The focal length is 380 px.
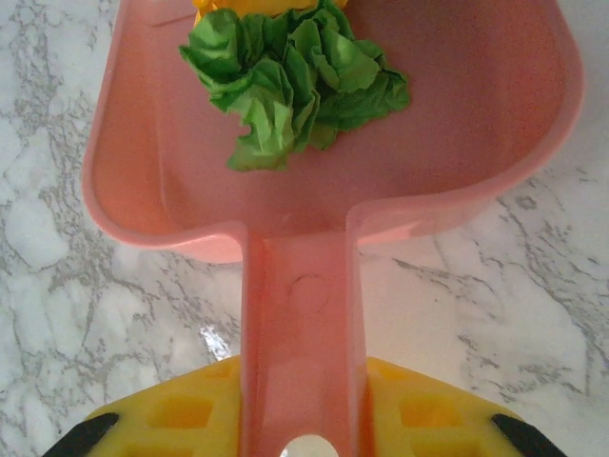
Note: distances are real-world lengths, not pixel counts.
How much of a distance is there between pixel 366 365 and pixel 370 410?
1.3cm

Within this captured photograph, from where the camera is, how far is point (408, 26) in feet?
0.43

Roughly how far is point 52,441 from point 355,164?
0.15 metres

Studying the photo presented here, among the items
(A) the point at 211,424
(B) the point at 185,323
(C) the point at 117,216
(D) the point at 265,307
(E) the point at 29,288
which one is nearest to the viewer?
(A) the point at 211,424

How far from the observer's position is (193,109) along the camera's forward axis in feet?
0.48

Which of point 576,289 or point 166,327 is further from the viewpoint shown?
point 166,327

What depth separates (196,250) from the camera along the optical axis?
0.343ft

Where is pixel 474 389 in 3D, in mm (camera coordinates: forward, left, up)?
(103, -47, -44)

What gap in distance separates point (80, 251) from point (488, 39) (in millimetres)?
169

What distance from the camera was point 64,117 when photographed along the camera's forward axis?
16.6cm

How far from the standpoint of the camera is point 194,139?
0.14m

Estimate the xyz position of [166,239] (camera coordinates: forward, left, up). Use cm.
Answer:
(9.5, 3.5, -0.2)

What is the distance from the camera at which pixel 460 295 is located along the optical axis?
0.11m

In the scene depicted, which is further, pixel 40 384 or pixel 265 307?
pixel 40 384

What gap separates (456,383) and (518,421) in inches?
1.76

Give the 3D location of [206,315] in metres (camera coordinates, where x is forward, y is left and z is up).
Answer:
(0.129, 0.033, -0.029)

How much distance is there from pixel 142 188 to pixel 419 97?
0.329 feet

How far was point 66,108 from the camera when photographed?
0.547 feet

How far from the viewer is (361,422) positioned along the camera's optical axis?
70 mm

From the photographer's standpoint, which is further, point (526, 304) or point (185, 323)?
point (185, 323)

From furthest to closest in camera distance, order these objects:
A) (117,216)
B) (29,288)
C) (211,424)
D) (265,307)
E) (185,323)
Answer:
(29,288), (185,323), (117,216), (265,307), (211,424)

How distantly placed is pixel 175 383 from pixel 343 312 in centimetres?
3.8

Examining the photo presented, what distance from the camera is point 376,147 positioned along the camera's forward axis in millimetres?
125
